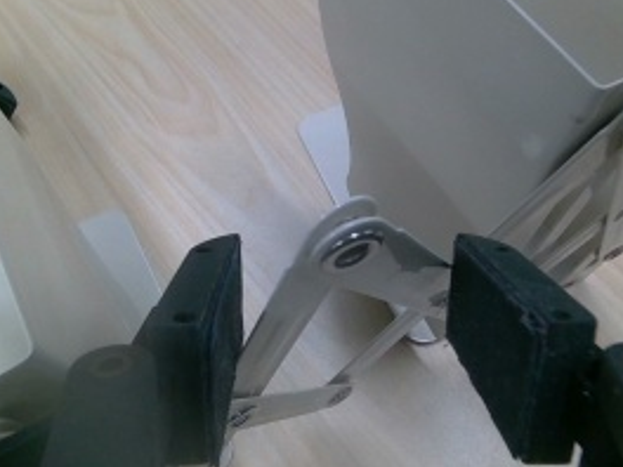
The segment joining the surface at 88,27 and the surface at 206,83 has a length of four inches.
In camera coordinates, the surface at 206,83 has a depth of twelve inches.
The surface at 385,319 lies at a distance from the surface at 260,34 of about eight inches.
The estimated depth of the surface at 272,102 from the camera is eleven inches.
